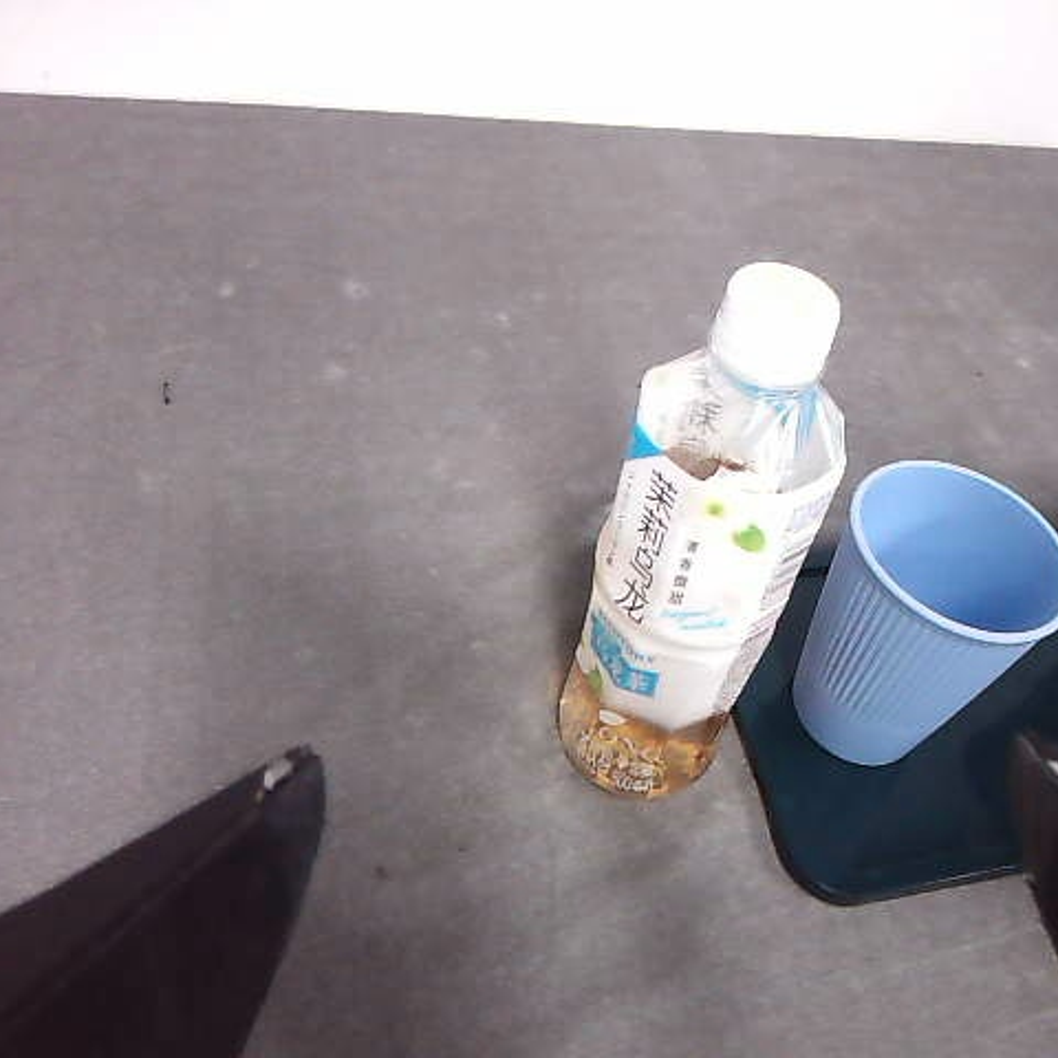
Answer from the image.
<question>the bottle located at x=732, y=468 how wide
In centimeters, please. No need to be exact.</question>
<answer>6 cm</answer>
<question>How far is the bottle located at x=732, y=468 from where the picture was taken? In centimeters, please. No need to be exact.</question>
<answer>26 cm</answer>
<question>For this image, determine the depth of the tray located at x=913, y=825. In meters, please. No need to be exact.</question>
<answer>0.39 m</answer>
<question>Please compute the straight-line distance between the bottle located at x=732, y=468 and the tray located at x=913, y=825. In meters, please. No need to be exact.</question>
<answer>0.20 m</answer>
